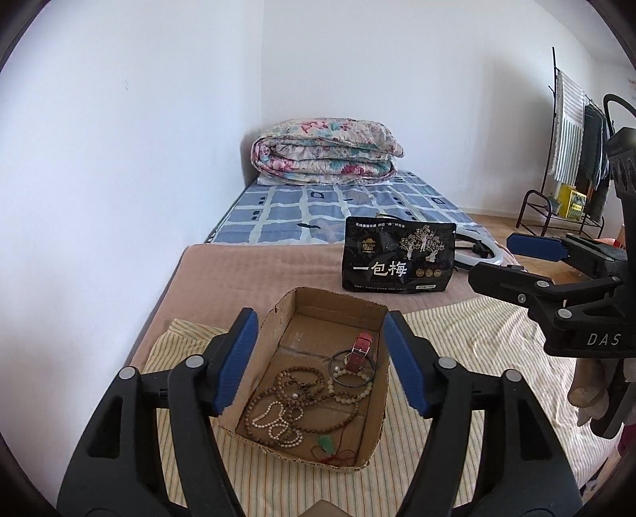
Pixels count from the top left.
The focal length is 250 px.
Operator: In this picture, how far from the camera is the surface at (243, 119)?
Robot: Relative to the camera, the surface at (243, 119) sits at a depth of 104.3cm.
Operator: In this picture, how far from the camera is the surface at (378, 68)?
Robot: Relative to the camera, the surface at (378, 68) sits at a depth of 124.9cm.
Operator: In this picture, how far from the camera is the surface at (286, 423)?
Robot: Relative to the camera, the surface at (286, 423) sits at a depth of 24.9cm.
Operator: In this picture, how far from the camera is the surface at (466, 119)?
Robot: Relative to the camera, the surface at (466, 119) sits at a depth of 140.3cm.
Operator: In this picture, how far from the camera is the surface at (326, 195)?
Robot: Relative to the camera, the surface at (326, 195) sits at a depth of 104.5cm.
